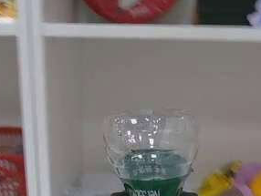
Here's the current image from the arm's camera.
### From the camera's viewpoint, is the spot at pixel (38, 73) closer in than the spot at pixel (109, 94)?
Yep.

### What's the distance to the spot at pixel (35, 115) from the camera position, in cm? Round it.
55

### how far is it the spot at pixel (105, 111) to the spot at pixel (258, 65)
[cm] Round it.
34

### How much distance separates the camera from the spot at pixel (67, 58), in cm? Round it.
66

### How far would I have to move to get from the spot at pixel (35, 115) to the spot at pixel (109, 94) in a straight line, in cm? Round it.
25

